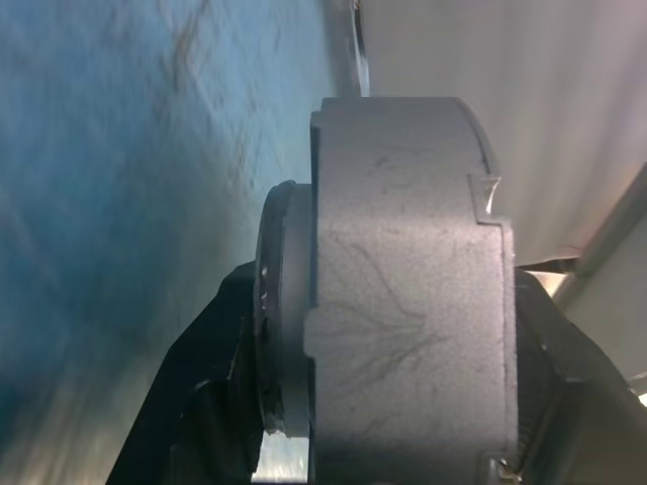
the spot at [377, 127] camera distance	6.9 cm
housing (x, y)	[404, 274]
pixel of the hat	not in view
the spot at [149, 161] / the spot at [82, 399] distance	5.7 cm
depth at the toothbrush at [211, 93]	no toothbrush in view
